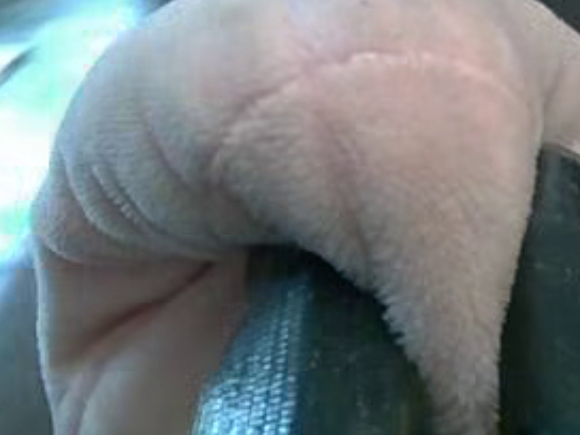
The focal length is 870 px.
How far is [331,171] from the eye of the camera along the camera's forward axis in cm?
6.2

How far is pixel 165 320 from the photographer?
0.11 metres

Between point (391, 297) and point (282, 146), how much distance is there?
1.4 centimetres

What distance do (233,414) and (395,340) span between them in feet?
0.04

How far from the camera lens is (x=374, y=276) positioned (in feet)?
0.20

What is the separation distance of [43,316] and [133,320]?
1.4cm

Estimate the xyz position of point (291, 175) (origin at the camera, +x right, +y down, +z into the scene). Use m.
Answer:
(0.000, -0.003, 0.063)

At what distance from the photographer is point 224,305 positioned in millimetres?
101

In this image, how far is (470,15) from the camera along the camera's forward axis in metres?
0.07

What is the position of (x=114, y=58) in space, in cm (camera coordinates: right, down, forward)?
(-1.7, -1.5, 8.2)

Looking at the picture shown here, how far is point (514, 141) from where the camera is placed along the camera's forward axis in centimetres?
6.6

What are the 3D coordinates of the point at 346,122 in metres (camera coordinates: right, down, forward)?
(0.004, -0.007, 0.062)

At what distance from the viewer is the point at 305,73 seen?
0.212 feet

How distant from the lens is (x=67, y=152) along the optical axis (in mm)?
89

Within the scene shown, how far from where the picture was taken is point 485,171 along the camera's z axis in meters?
0.06
